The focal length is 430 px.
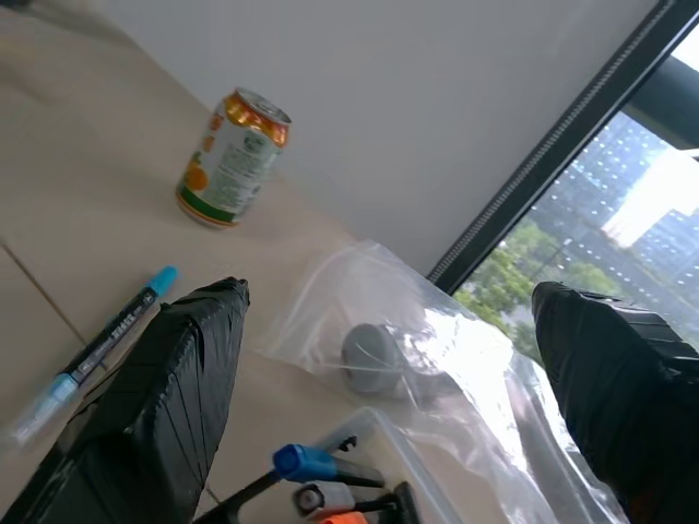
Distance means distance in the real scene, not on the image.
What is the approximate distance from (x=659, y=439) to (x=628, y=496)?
0.01m

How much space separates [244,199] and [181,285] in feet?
0.32

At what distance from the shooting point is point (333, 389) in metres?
0.31

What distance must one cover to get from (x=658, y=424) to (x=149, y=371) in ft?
0.24

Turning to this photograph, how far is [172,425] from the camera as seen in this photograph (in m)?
0.06

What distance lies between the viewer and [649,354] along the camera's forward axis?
2.53 inches

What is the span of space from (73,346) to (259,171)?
18.8cm

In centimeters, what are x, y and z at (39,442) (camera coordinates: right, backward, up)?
(-12.2, -17.1, -7.2)

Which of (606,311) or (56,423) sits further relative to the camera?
(56,423)

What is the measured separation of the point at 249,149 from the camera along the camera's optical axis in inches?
12.89

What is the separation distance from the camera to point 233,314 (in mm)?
90

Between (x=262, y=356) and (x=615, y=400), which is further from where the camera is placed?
(x=262, y=356)

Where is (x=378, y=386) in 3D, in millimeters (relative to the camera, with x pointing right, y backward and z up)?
(25, -323, -93)

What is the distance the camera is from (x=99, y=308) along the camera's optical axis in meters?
0.23

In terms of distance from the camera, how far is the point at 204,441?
0.07 metres

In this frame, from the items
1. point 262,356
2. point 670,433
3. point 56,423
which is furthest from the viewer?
point 262,356

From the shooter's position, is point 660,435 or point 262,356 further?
point 262,356

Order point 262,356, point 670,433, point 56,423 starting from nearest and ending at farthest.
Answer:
point 670,433, point 56,423, point 262,356

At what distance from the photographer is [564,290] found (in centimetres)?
8.9

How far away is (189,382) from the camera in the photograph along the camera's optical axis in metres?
0.07

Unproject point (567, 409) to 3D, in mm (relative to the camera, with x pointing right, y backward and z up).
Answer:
(43, -83, -29)

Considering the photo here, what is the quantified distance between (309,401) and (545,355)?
8.37 inches
